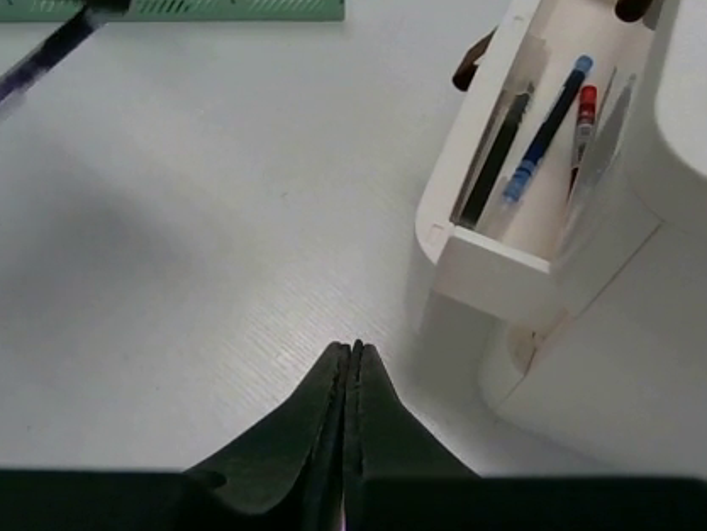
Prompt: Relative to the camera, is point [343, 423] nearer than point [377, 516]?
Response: no

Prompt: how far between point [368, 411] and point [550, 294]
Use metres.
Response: 0.185 meters

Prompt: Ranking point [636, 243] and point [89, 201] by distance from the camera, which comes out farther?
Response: point [89, 201]

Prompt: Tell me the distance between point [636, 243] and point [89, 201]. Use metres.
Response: 0.358 meters

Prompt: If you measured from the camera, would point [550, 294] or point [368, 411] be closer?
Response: point [368, 411]

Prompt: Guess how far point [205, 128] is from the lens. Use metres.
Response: 0.468 meters

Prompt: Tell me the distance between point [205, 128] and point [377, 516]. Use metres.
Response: 0.460 meters

